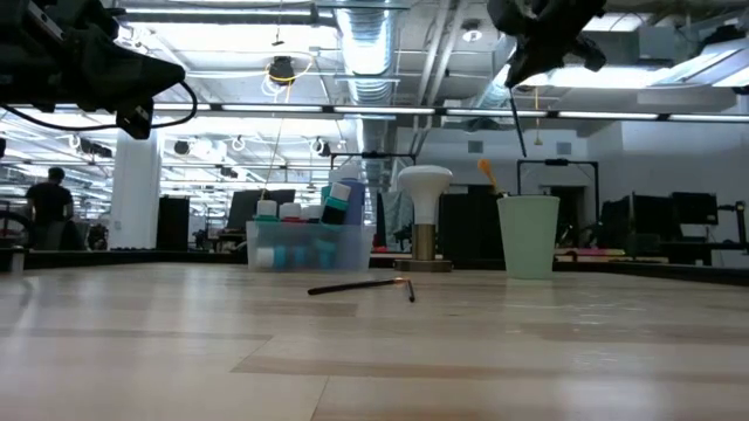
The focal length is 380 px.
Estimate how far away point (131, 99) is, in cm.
38.1
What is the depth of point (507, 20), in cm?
45.4
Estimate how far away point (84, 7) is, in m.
0.373
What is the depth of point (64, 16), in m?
0.363
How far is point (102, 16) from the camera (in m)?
0.395
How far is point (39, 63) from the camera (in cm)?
31.2
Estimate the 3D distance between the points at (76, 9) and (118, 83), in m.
0.088
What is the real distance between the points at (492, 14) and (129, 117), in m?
0.453
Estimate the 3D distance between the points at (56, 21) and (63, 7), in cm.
1.8
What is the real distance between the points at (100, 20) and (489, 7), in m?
0.441
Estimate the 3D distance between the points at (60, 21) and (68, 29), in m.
0.029
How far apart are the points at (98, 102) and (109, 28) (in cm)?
8.9
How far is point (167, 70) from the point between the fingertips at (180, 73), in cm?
1.2
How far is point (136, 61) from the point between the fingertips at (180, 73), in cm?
3.8
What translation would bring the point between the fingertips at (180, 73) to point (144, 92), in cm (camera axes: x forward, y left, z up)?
-0.1, 3.5, -2.0
